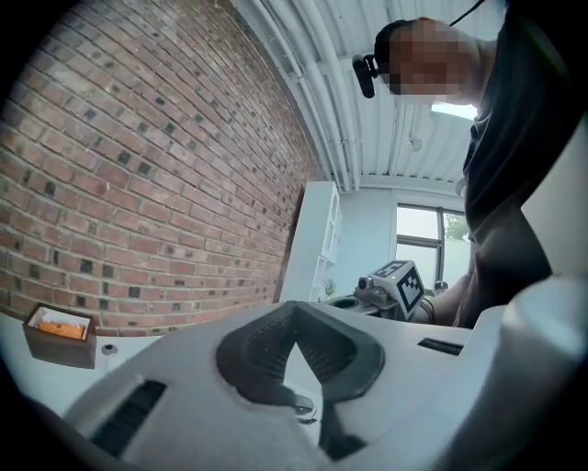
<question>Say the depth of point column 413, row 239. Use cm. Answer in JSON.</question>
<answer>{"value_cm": 200.4}</answer>
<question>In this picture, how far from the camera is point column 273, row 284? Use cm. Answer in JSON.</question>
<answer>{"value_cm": 108.5}</answer>
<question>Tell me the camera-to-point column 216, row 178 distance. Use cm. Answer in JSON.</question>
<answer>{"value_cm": 56.2}</answer>
